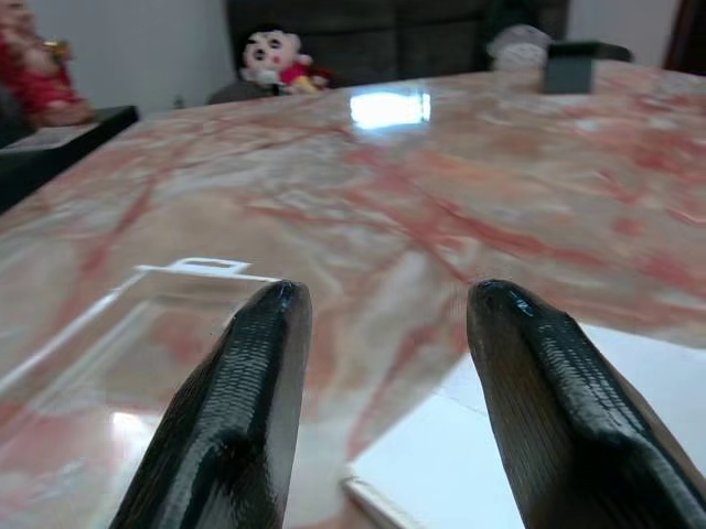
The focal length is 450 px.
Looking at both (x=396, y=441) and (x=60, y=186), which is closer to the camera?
(x=396, y=441)

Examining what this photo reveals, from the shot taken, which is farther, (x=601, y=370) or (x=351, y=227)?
(x=351, y=227)

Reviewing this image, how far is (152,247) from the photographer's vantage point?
34.8 centimetres

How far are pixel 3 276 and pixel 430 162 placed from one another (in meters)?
0.371

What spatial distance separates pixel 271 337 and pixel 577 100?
25.47 inches

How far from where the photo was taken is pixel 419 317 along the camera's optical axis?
23.9 centimetres

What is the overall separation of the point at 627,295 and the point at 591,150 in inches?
9.56

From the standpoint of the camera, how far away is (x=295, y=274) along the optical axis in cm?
28.8

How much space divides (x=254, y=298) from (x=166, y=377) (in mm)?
158

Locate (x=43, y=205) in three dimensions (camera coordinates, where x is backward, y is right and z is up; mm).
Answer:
(-461, -322, 58)

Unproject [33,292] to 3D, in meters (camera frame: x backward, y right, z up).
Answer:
(-0.307, -0.222, -0.021)

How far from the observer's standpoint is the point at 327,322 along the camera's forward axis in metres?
0.244

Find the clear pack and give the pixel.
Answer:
(110, 352)

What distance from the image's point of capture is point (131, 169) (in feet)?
1.761

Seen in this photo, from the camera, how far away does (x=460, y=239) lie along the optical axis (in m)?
0.306

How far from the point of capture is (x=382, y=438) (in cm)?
17.7

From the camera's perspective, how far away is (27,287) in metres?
0.315

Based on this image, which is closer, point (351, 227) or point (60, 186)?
point (351, 227)
